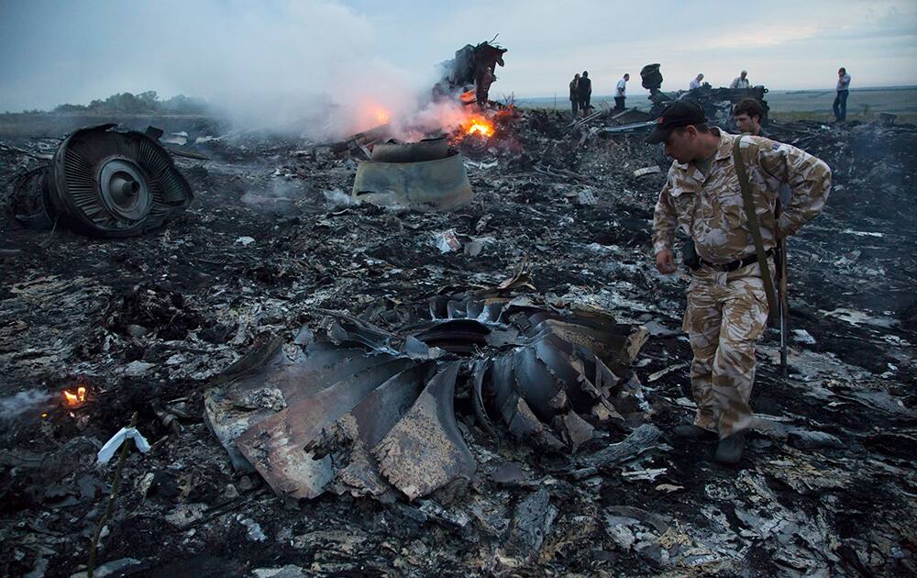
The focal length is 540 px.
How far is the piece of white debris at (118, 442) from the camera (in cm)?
296.3
